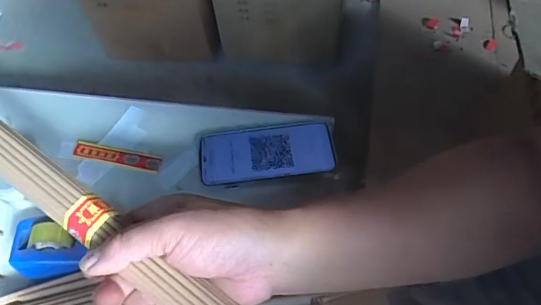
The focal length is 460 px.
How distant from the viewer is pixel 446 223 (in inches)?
12.87

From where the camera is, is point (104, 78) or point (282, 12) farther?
point (104, 78)

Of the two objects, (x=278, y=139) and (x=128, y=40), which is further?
(x=128, y=40)

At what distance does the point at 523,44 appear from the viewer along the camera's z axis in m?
0.573

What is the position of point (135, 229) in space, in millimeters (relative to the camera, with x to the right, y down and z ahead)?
(-86, 49, 289)

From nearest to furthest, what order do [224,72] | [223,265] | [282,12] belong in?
[223,265] < [282,12] < [224,72]

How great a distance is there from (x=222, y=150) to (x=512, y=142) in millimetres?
305

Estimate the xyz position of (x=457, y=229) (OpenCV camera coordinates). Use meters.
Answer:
(0.135, 0.056, 0.331)

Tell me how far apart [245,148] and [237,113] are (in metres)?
0.062

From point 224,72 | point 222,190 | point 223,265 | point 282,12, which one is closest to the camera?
point 223,265

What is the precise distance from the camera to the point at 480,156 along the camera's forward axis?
0.363 m

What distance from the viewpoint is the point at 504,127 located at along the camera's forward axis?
2.870 feet

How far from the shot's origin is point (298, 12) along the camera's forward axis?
1.068 metres

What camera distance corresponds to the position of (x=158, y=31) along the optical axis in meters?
1.164

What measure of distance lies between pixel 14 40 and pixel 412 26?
1.145m

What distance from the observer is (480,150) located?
36.7 centimetres

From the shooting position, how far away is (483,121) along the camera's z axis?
89.3cm

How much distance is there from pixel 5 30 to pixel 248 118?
115.1 centimetres

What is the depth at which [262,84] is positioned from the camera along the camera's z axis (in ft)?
3.923

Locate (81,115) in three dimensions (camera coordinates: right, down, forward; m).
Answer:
(-0.259, -0.050, 0.626)

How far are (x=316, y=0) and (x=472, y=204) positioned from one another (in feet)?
2.664

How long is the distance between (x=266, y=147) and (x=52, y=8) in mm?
1110

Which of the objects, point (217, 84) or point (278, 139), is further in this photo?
point (217, 84)
